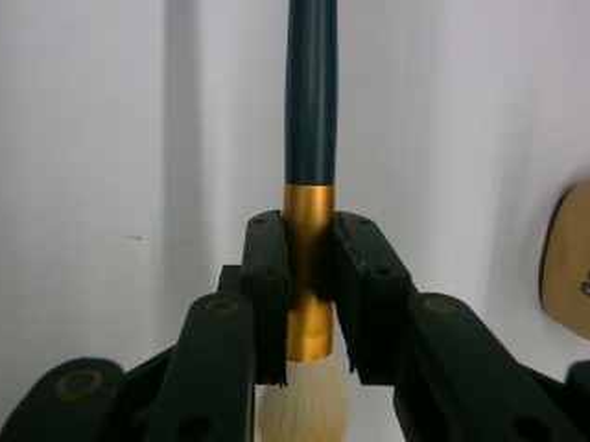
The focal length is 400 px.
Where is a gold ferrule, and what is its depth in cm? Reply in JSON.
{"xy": [308, 207], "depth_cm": 8.6}
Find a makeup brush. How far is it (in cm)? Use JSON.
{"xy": [303, 407], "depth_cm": 8.4}
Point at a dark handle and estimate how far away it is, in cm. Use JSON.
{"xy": [310, 65], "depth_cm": 7.9}
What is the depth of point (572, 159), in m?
0.20
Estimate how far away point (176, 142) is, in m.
0.15
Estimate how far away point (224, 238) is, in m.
0.16
